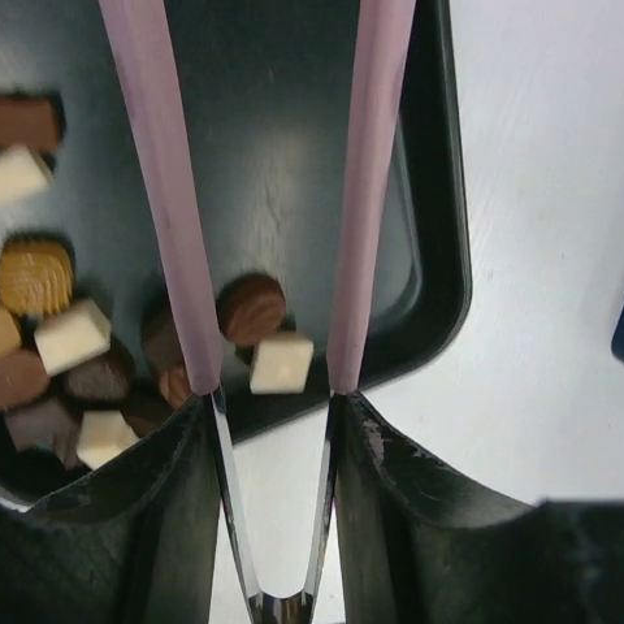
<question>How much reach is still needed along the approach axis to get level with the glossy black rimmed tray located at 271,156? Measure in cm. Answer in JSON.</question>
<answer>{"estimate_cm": 12.2}</answer>
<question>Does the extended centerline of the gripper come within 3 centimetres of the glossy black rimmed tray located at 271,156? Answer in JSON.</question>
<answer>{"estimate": true}</answer>
